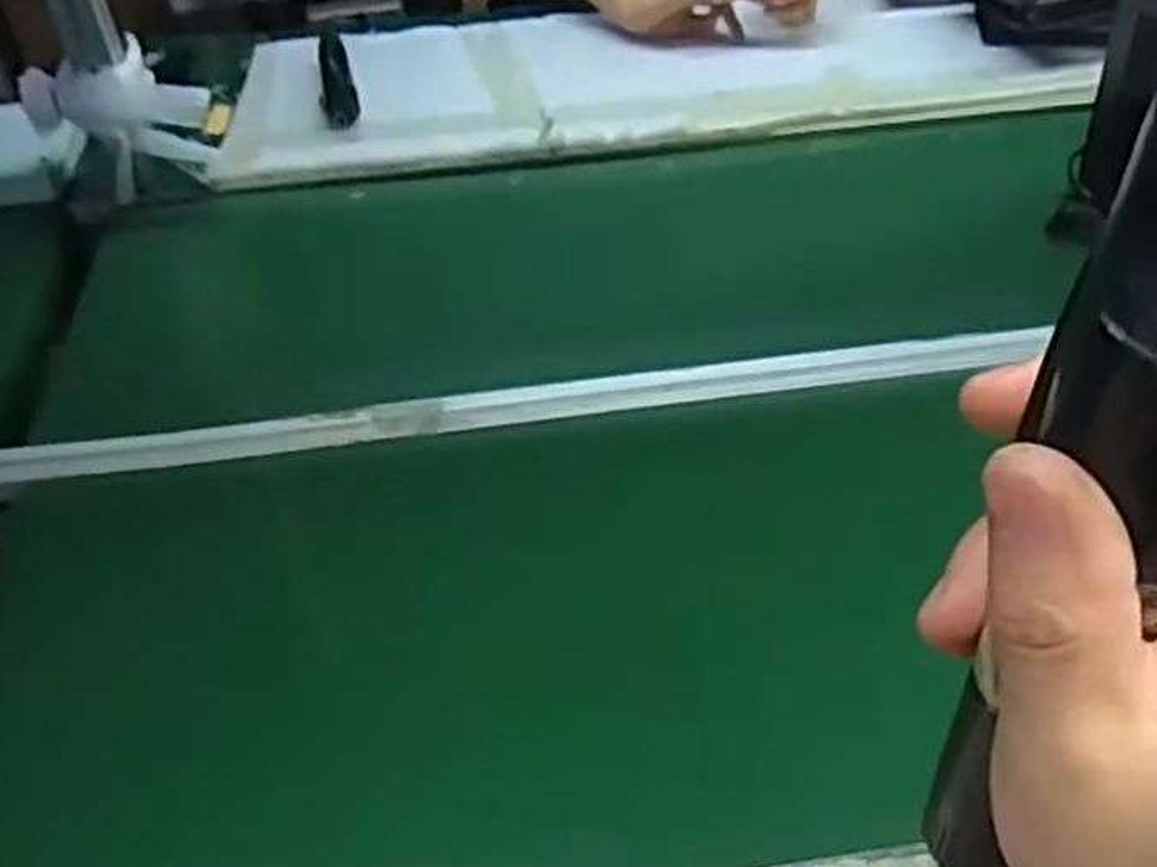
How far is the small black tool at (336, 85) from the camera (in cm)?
124.6
